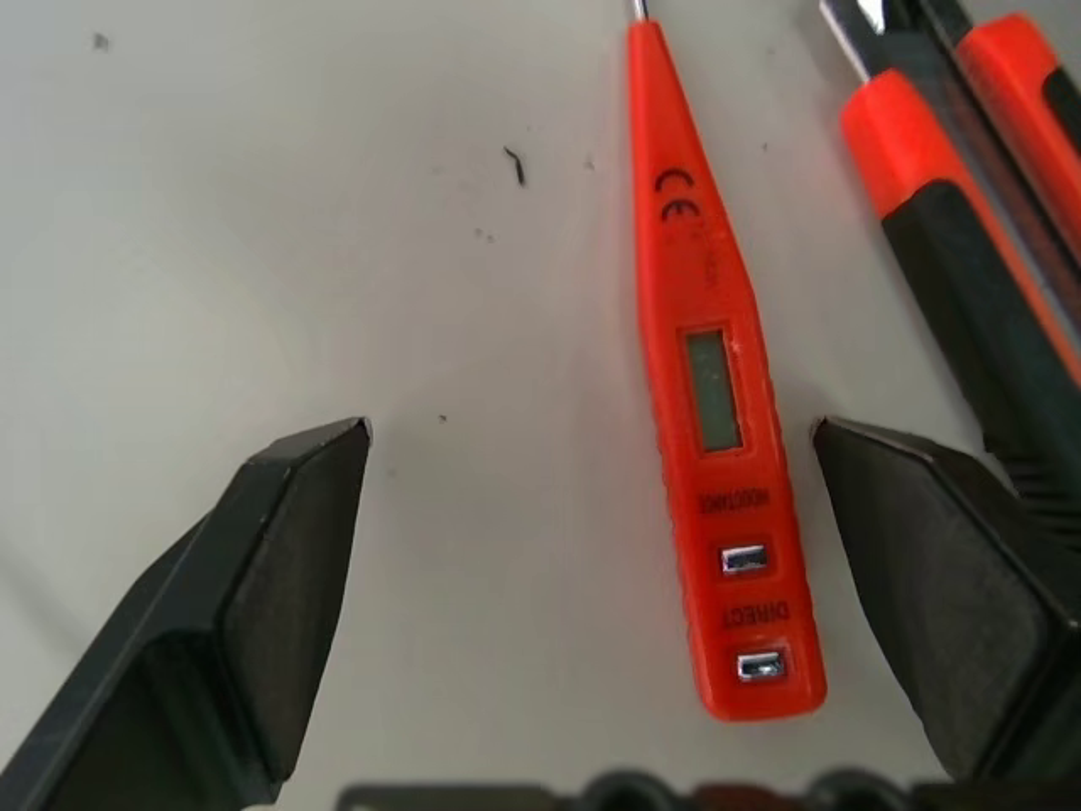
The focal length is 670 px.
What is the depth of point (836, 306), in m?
0.102
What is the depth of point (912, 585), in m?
0.077
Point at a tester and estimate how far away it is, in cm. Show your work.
Pixel: (710, 389)
Edge pixels: (647, 370), (764, 349)
Size in the image = sqrt((764 - 647)^2 + (370 - 349)^2) = 119 px
True size ≈ 1.7 cm
Distance = focal length * true size / size in the image = 670 * 1.7 / 119 = 9.6 cm
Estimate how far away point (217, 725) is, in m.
0.062
